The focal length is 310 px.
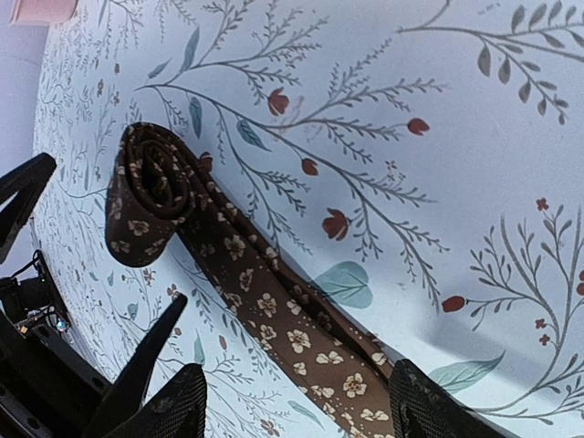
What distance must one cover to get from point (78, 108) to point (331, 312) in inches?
13.07

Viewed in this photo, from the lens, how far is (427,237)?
0.098 metres

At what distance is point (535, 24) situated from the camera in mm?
64

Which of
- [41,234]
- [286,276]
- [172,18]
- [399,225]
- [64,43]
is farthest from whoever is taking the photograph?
[41,234]

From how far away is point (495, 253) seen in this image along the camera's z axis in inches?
3.35

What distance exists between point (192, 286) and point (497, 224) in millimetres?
162

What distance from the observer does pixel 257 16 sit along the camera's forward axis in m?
0.123

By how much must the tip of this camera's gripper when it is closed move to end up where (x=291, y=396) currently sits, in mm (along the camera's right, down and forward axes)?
(-2, 43, 52)

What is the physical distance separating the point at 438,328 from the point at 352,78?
96 millimetres

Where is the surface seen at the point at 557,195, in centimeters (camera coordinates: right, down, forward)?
(8.0, -0.6, 7.1)

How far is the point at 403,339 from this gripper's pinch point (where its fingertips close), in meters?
0.043

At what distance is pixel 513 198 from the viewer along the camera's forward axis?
0.080 metres

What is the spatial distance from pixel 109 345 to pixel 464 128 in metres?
0.401

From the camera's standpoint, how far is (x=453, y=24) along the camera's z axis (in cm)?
8.0

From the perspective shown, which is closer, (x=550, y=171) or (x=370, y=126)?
(x=550, y=171)

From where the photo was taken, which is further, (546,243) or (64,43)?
(64,43)

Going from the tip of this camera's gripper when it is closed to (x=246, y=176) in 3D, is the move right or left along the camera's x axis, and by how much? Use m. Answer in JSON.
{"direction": "left", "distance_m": 0.022}

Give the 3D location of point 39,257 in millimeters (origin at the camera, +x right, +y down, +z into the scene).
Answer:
(-547, 89, 514)

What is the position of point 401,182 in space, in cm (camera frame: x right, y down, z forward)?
(3.6, -1.2, 10.1)

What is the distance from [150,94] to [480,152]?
19.0 centimetres

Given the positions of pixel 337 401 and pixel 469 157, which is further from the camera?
pixel 337 401

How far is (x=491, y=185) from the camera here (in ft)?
0.274

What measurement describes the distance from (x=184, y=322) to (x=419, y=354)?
0.491 feet

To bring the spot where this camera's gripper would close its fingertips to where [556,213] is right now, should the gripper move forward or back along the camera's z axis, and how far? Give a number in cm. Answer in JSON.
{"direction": "back", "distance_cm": 2.1}

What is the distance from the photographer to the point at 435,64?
0.284 feet

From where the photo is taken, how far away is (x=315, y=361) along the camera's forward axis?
0.125m

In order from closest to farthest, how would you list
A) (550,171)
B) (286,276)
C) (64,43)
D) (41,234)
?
(550,171), (286,276), (64,43), (41,234)
